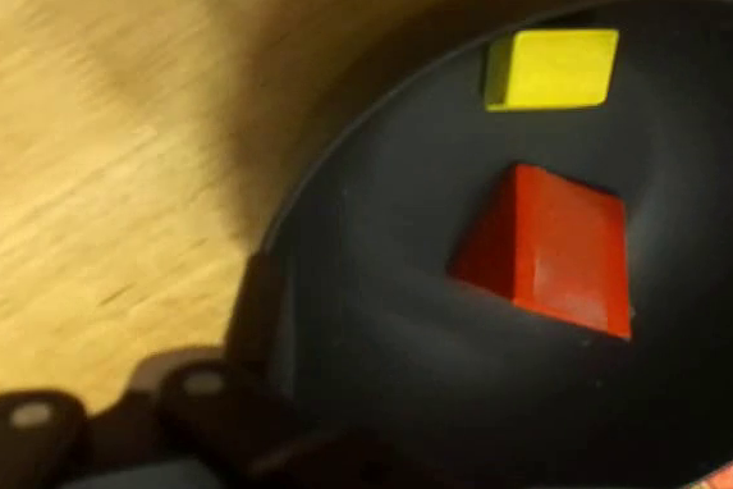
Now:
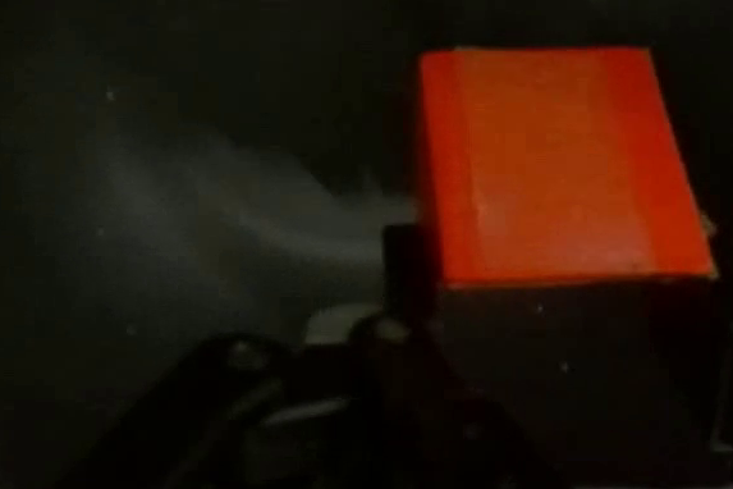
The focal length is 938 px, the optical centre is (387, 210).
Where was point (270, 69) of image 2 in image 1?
[446, 184]
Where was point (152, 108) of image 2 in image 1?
[367, 201]
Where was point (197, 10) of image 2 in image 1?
[410, 147]
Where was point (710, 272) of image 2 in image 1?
on the gripper
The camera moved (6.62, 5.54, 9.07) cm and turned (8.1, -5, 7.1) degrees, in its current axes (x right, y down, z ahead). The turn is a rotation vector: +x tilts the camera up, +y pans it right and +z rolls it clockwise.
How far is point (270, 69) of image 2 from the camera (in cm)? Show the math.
Same point in image 1: (446, 184)
Lens distortion: small
With the camera's turn undone = (446, 184) rotated by (-8.1, 5, -7.1) degrees = (534, 305)
Disparity in x = 534 - 270 = 264 px
Pixels from centre = 534 - 387 = 147 px
Depth = (focal length * move right - pixels from centre * move ahead) / disparity = (938 * 6.62 - 147 * 9.07) / 264 = (6209.56 - 1333.29) / 264 = 4876.27 / 264 = 18.5 cm
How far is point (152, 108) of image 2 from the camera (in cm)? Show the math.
Same point in image 1: (367, 201)
Lens distortion: small
With the camera's turn undone = (367, 201) rotated by (-8.1, 5, -7.1) degrees = (456, 332)
Disparity in x = 456 - 152 = 304 px
Pixels from centre = 456 - 387 = 69 px
Depth = (focal length * move right - pixels from centre * move ahead) / disparity = (938 * 6.62 - 69 * 9.07) / 304 = (6209.56 - 625.83) / 304 = 5583.73 / 304 = 18.4 cm
